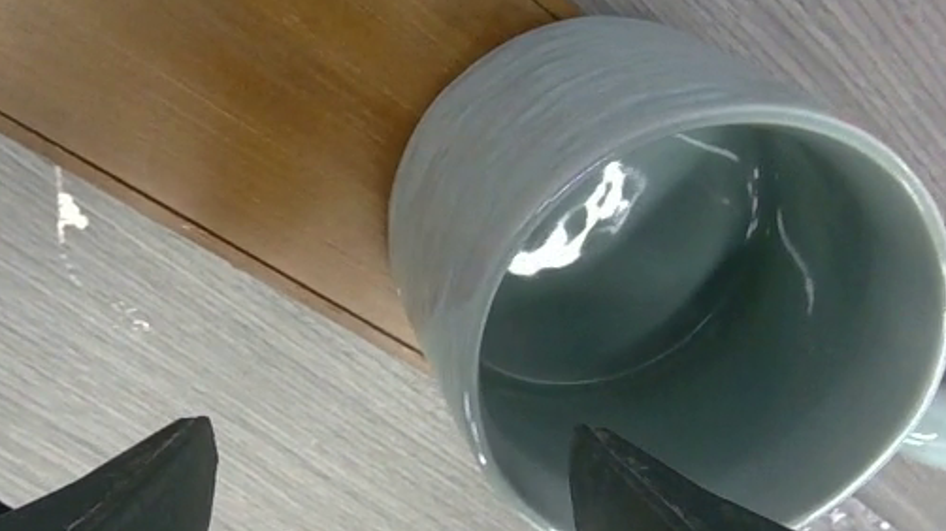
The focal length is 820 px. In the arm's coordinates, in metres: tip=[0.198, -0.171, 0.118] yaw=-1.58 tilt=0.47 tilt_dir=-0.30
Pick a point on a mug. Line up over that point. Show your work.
Mug: pixel (675, 266)
Spot straight below the gripper: (345, 291)
Offset right in the picture ~ 0.093 m
Offset up in the picture ~ 0.006 m
Picture right, in the arm's axes = (cos(yaw), sin(yaw)) = (cos(-1.58), sin(-1.58)) = (-0.009, -1.000)
Picture up, in the arm's axes = (-sin(yaw), cos(yaw)) = (1.000, -0.009)
Move = offset right * picture right + offset up * picture up = 0.093 * (-0.009, -1.000) + 0.006 * (1.000, -0.009) = (0.005, -0.093) m
New position = tip + move = (0.198, -0.171) + (0.005, -0.093) = (0.203, -0.264) m
Distance to move = sqrt(0.005**2 + (-0.093)**2) = 0.093 m
Already lined up (within 0.02 m)? 0.093 >= 0.02, so no
